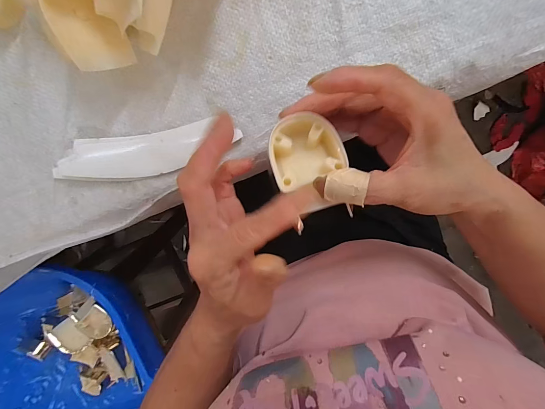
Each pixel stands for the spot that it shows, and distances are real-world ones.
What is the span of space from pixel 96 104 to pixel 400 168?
10.28 inches

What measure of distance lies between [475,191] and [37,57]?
35.9cm

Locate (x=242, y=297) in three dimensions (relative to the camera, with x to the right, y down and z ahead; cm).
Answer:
(-1.8, 5.5, 17.2)

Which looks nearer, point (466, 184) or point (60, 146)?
point (466, 184)

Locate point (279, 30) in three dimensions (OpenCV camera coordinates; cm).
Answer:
(0.6, -14.9, 23.3)

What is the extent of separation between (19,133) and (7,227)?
3.67 inches

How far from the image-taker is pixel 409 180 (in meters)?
0.162

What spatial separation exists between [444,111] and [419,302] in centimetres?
16.6

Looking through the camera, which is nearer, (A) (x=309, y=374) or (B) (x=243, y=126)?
(A) (x=309, y=374)

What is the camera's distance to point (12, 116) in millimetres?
258

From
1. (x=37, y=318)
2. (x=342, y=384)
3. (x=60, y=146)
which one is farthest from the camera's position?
(x=37, y=318)

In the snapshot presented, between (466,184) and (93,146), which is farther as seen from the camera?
(93,146)

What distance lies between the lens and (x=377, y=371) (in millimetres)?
189

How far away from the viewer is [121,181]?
263 millimetres

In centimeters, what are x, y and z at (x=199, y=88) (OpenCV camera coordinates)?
(-6.4, -10.4, 24.5)

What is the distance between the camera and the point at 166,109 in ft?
0.819

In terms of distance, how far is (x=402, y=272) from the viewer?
270 mm

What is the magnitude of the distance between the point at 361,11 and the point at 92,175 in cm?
27.4

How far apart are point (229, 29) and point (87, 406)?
78.8 cm

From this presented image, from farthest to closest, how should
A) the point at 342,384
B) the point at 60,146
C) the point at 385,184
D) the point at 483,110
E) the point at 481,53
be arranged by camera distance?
1. the point at 483,110
2. the point at 60,146
3. the point at 481,53
4. the point at 342,384
5. the point at 385,184

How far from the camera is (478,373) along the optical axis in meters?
0.175

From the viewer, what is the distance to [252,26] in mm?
234

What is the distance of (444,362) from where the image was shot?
181mm
